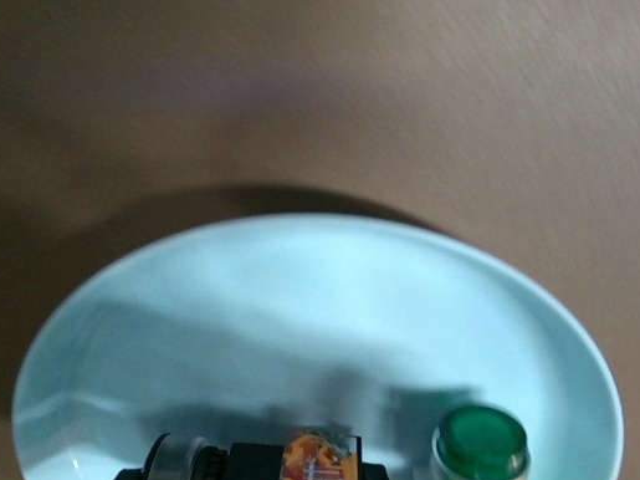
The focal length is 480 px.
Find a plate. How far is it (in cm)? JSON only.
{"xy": [252, 328], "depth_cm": 13.8}
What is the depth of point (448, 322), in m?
0.133
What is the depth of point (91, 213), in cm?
12.5
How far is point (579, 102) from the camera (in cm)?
10.5
